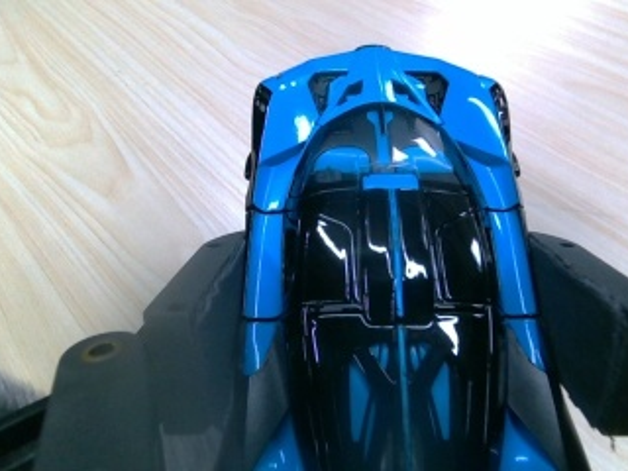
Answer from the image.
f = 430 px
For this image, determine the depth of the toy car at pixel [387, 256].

The depth is 7.7cm.

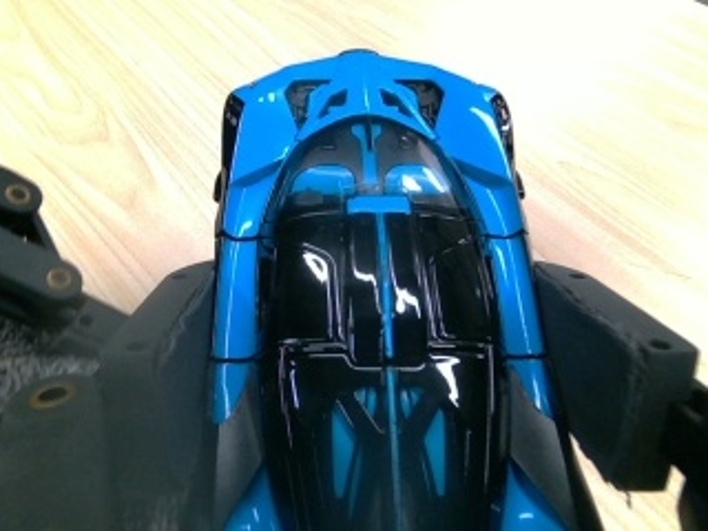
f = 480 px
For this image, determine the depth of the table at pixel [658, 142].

The depth is 25.8cm.

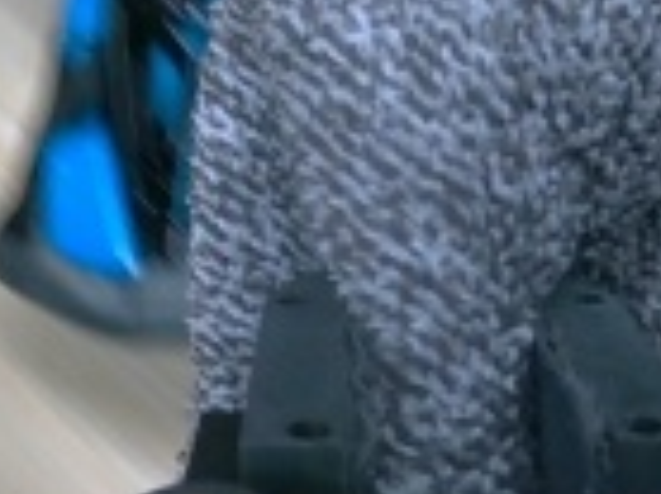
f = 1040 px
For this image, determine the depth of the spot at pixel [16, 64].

The depth is 22.4cm.

